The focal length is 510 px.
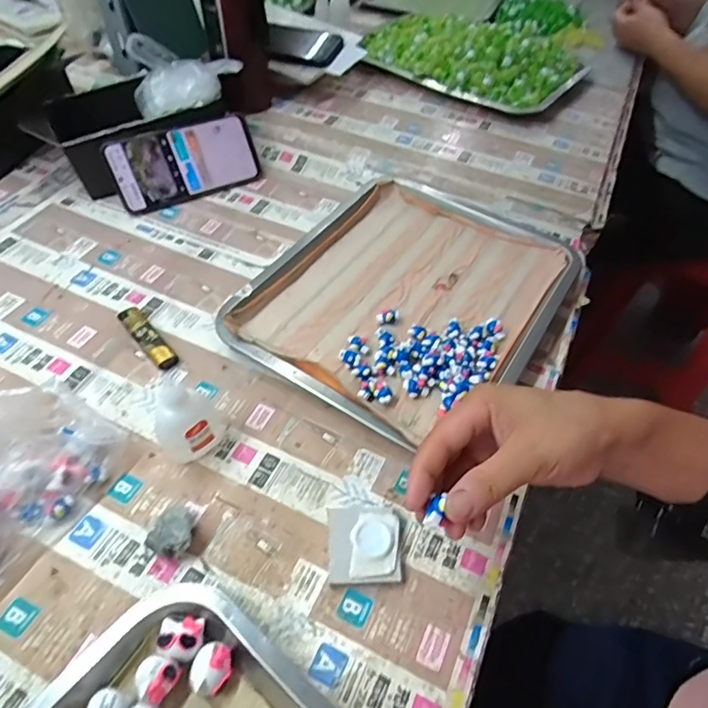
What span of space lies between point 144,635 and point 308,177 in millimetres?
505

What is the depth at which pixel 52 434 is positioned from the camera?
0.37 meters

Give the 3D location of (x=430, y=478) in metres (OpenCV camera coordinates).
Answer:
(0.045, 0.072, 0.291)

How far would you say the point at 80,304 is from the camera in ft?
1.63

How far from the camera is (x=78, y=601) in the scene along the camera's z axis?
1.101 feet

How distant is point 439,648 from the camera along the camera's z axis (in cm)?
31.9

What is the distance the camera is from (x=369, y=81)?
2.380 feet

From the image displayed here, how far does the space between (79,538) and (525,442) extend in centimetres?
30.9

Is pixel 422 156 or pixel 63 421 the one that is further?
pixel 422 156

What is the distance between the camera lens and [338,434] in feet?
1.37

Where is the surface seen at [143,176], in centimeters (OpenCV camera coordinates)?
(-23.2, -19.7, 56.9)

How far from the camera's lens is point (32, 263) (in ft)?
1.73

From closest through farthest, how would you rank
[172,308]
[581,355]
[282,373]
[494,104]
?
[282,373]
[172,308]
[494,104]
[581,355]

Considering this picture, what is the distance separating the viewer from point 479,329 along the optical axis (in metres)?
0.47

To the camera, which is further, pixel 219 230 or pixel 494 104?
pixel 494 104

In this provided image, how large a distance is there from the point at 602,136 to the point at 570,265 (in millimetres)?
249

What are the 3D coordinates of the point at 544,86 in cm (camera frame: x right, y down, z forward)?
(26.3, -36.7, 68.0)

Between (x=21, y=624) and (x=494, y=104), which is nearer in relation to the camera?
(x=21, y=624)

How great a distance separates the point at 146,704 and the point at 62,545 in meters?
0.13

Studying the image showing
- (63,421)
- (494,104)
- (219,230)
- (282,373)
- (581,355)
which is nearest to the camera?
(63,421)

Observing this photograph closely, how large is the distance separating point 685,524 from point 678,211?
65.3 centimetres

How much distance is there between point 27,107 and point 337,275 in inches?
15.49

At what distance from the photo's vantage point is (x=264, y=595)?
1.109 ft
